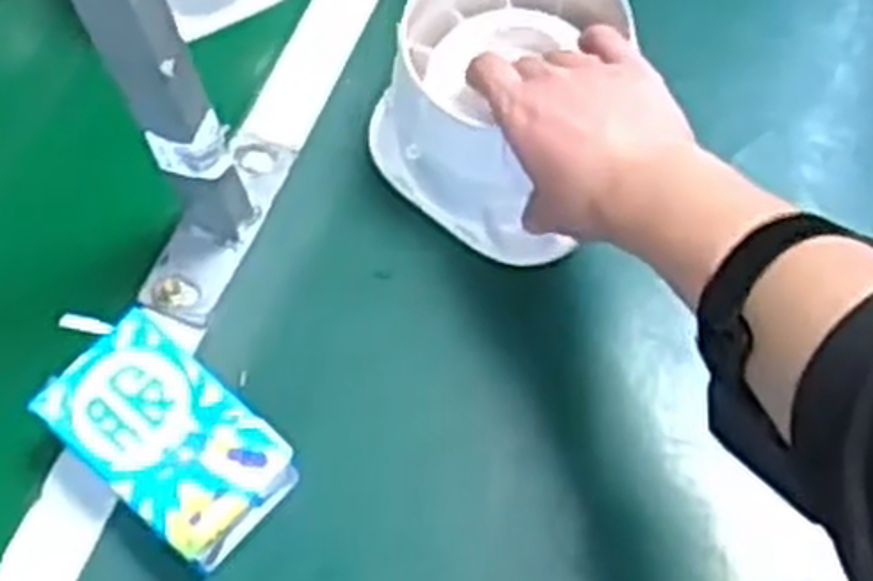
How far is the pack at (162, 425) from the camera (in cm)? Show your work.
Opposite edges: (79, 354), (258, 526)
True span ≈ 11.6 cm
Apparent span = √((258 − 79)² + (526 − 354)²) = 248 px
Focal length ≈ 1290 px
Depth = focal length × true span ÷ apparent span = 1290 × 11.6 ÷ 248 = 60.3 cm
